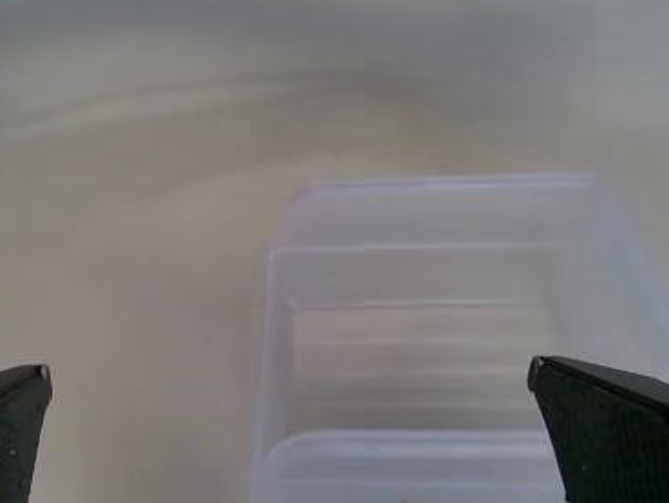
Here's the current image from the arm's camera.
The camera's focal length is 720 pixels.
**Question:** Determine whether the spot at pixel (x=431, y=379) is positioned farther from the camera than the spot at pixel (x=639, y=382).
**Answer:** Yep.

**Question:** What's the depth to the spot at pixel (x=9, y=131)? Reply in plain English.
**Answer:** Its depth is about 14.0 in.

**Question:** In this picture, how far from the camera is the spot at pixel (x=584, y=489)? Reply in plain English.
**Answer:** 3.6 in.

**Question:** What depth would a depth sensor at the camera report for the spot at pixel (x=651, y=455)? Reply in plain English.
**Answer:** The camera is 3.1 in from the spot at pixel (x=651, y=455).

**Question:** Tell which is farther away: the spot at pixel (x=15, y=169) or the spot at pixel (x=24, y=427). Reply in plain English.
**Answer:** The spot at pixel (x=15, y=169) is more distant.

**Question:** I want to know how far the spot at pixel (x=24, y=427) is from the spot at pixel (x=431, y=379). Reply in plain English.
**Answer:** About 6.2 in apart.

